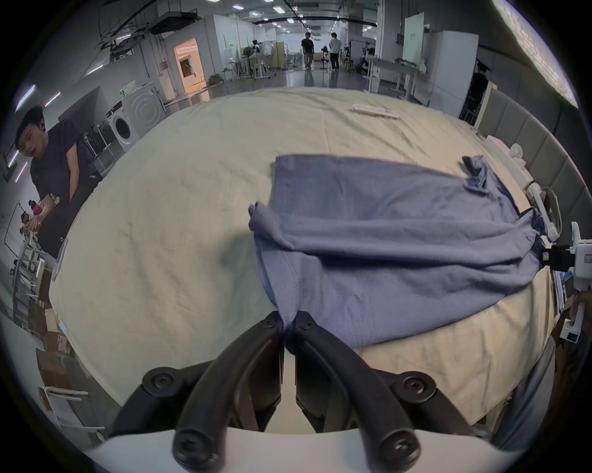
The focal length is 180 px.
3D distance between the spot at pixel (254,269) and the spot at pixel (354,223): 12.1 centimeters.
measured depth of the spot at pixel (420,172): 25.4 centimeters.
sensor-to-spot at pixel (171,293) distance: 16.5 centimeters.
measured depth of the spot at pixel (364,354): 13.0 centimeters.
